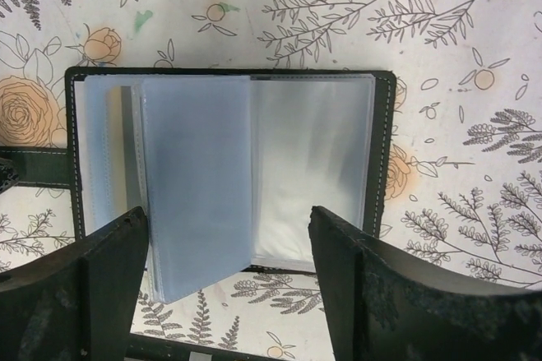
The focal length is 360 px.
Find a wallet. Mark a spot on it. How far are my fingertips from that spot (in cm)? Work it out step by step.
Where the fingertips would meet: pixel (229, 215), depth: about 14.9 cm
Wallet: pixel (224, 147), depth: about 15.8 cm
Forward = object depth - fingertip depth = 15.8 - 14.9 = 0.9 cm
Right of the fingertips: about -0.2 cm
Down from the fingertips: about -2.9 cm
Total distance = sqrt(forward^2 + right^2 + down^2) = sqrt(0.9^2 + (-0.2)^2 + (-2.9)^2) = 3.0 cm
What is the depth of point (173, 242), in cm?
15.3
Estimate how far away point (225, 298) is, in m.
0.196
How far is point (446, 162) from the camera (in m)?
0.176
